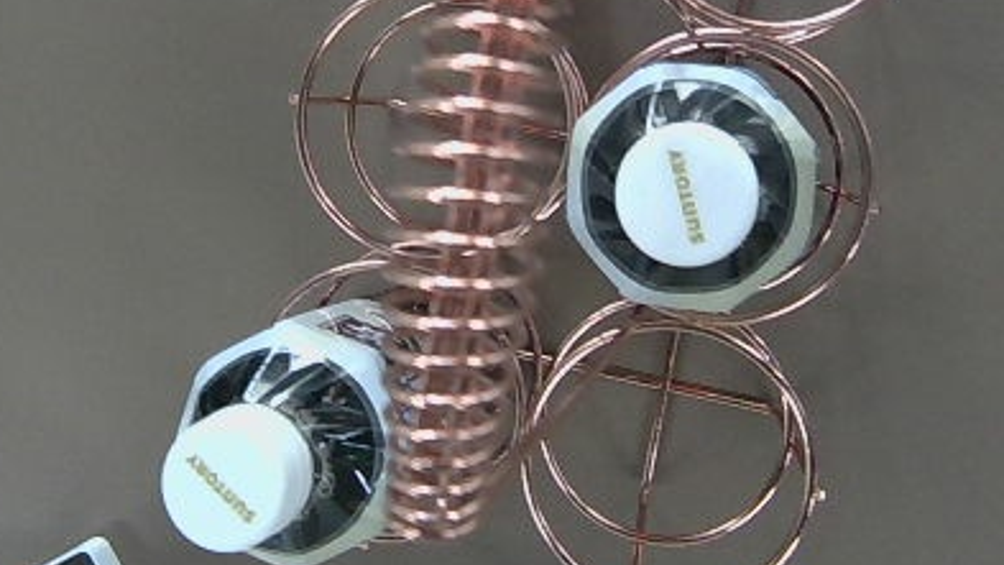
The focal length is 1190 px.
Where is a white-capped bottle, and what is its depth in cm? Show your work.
Position in the image: (274, 466)
Edges: (272, 560), (275, 325)
Size in the image = sqrt((275 - 272)^2 + (560 - 325)^2) = 235 px
Physical size: about 6.3 cm
Depth = focal length * physical size / size in the image = 1190 * 6.3 / 235 = 31.9 cm
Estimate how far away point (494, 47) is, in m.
0.338
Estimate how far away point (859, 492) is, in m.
0.442
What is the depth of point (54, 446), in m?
0.487
